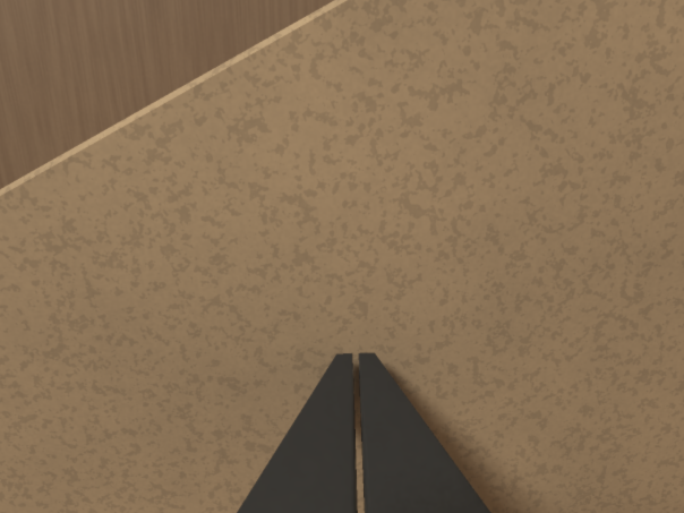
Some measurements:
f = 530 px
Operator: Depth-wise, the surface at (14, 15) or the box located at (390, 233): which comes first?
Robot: the box located at (390, 233)
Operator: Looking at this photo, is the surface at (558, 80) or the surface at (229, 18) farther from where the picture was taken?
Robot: the surface at (229, 18)
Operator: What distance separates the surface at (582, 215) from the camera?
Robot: 8.7 cm
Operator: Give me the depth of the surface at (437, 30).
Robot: 7.5 cm
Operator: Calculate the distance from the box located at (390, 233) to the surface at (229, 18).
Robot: 7.4 cm
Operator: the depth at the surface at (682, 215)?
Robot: 8.8 cm
